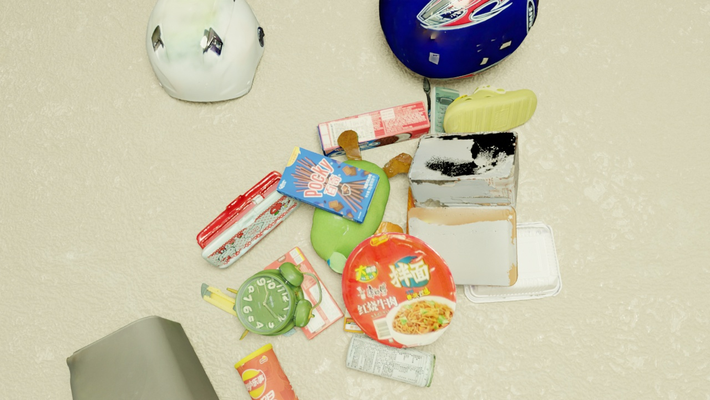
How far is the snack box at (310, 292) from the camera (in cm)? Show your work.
Opposite edges: (279, 257), (327, 328)
Actual size ≈ 15.4 cm
Size in pixels = √((327 - 279)² + (328 - 257)²) = 86 px
Focal length ≈ 510 px
Distance from the camera = focal length × actual size / size in pixels = 510 × 15.4 / 86 = 91.3 cm
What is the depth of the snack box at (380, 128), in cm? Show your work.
Opposite edges: (320, 143), (428, 118)
Actual size ≈ 21.1 cm
Size in pixels = √((428 - 320)² + (143 - 118)²) = 111 px
Distance from the camera = focal length × actual size / size in pixels = 510 × 21.1 / 111 = 96.9 cm
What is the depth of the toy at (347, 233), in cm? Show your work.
Opposite edges: (356, 132), (316, 253)
Actual size ≈ 23.0 cm
Size in pixels = √((356 - 316)² + (253 - 132)²) = 127 px
Distance from the camera = focal length × actual size / size in pixels = 510 × 23.0 / 127 = 92.4 cm
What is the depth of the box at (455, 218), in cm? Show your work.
Opposite edges: (462, 133), (462, 284)
Actual size ≈ 25.5 cm
Size in pixels = 284 - 133 = 151 px
Distance from the camera = focal length × actual size / size in pixels = 510 × 25.5 / 151 = 86.1 cm
